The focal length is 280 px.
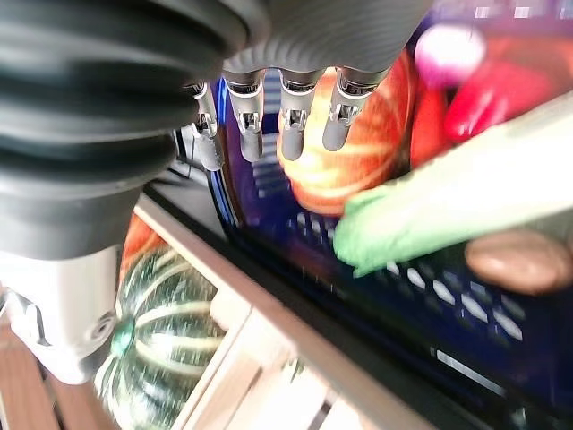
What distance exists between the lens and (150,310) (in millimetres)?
324

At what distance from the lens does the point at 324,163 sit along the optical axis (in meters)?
0.315

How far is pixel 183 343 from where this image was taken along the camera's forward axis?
29.2cm

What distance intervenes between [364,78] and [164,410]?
32.9 cm

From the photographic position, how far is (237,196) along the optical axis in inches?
16.15

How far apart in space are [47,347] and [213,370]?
0.222 meters

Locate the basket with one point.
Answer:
(375, 296)

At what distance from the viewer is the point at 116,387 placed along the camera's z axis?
12.65 inches

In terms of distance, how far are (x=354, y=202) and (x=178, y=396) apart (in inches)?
10.56

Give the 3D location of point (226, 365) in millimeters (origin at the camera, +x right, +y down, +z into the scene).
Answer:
(-42, 124, 258)

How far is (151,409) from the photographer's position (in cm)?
29.0

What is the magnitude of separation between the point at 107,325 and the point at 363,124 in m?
0.295

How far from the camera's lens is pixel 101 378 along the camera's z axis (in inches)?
13.46

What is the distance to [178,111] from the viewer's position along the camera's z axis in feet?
0.176

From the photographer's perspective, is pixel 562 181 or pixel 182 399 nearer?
pixel 562 181

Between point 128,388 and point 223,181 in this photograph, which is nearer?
point 128,388

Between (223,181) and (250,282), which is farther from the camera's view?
(223,181)

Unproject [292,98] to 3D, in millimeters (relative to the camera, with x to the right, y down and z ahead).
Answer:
(10, -66, 144)
